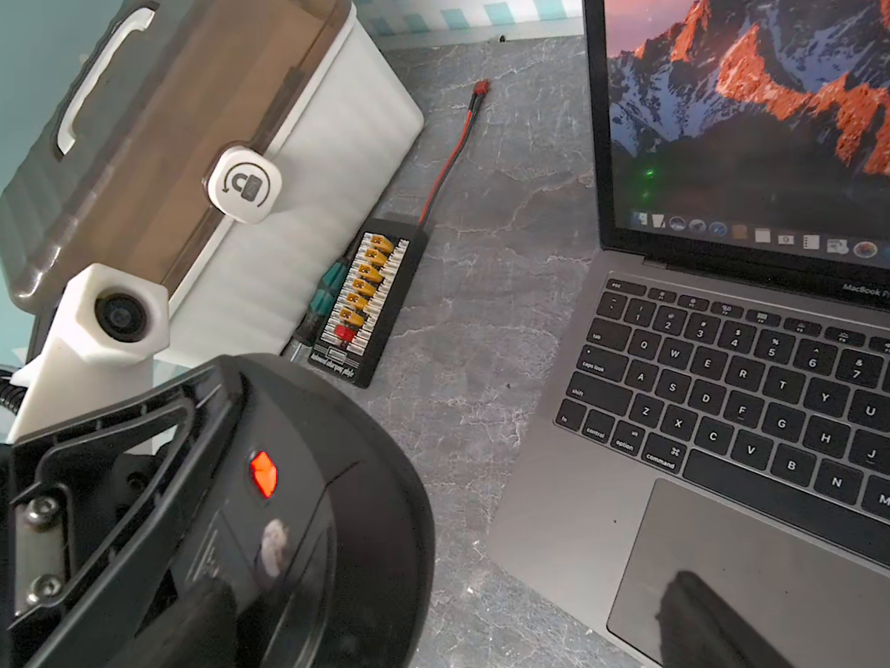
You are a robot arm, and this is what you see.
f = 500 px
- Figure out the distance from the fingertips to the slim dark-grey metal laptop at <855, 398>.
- 26.7 centimeters
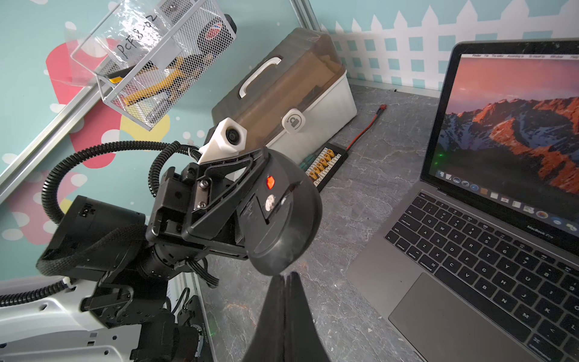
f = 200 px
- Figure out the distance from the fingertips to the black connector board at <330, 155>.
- 44.1 centimeters
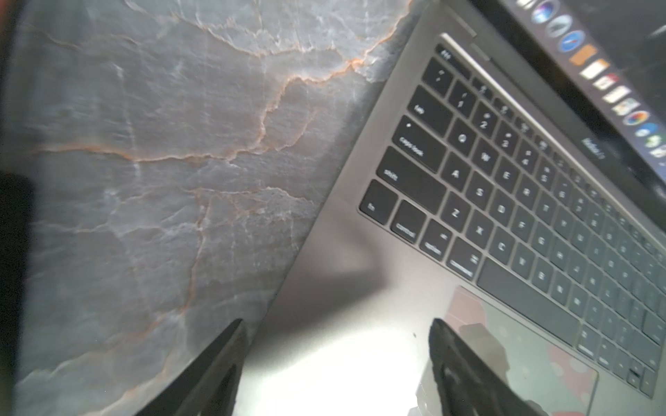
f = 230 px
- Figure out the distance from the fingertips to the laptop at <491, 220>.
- 10.9 centimeters
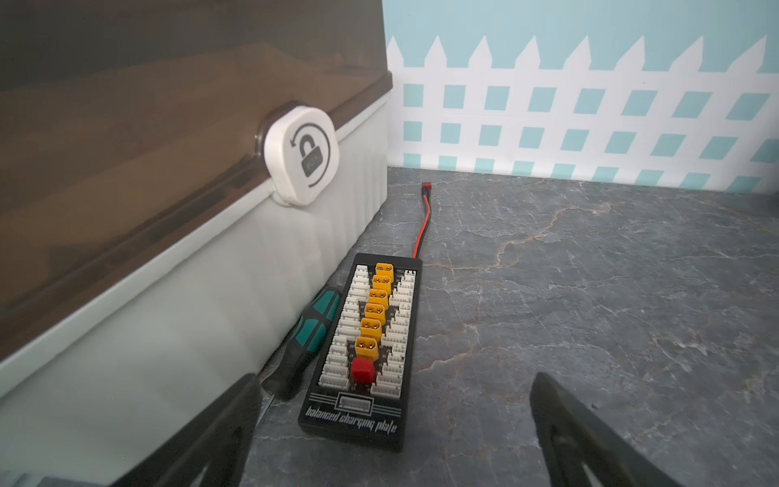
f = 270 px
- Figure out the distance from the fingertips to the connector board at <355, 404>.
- 9.6 centimeters
